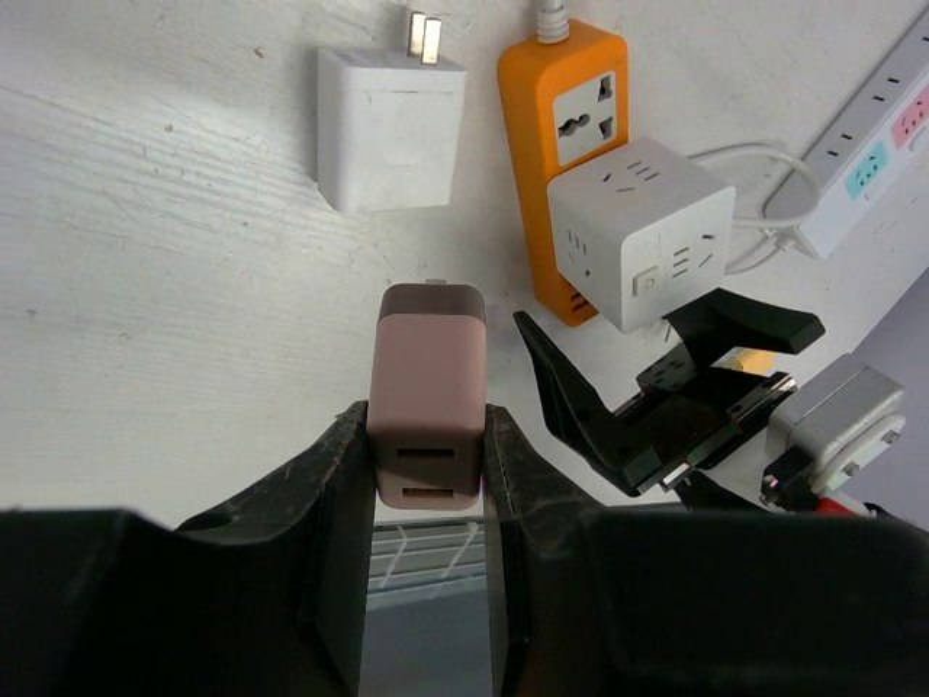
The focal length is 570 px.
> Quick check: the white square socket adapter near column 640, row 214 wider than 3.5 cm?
yep
